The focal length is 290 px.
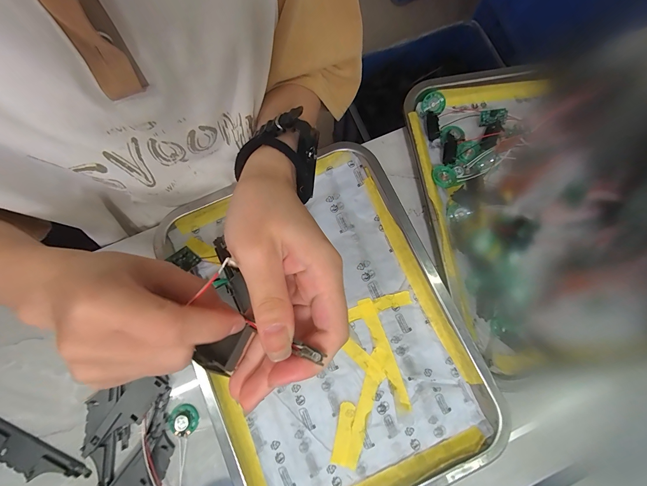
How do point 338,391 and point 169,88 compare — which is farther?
point 338,391

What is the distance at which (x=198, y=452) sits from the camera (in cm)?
28.7

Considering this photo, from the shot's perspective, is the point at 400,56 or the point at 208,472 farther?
the point at 400,56

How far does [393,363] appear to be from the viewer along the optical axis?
298 millimetres

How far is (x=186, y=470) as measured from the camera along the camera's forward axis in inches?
11.10

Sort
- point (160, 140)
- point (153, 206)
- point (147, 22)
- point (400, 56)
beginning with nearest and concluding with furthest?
point (147, 22)
point (160, 140)
point (153, 206)
point (400, 56)

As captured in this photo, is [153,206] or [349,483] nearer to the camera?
[349,483]

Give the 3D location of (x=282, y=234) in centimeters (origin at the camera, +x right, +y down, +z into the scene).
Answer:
(-2.1, -0.5, 14.8)

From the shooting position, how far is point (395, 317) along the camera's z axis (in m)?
0.309

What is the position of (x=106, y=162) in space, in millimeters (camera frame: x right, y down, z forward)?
(-174, -64, 229)

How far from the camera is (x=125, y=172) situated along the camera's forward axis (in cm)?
24.1

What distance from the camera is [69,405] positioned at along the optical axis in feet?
0.962

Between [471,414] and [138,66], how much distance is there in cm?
40.8

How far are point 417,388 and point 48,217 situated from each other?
38.5 cm

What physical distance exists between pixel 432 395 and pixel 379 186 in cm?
22.4

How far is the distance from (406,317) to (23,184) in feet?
1.193

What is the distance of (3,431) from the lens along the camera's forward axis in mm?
284

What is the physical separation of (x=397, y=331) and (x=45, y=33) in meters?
0.344

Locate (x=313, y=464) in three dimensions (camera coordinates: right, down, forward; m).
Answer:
(-0.009, 0.217, 0.281)

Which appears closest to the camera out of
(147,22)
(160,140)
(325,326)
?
(325,326)

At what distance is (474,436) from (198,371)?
0.915 ft

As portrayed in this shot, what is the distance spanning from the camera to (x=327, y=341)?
140mm

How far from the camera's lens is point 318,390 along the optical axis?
11.60 inches
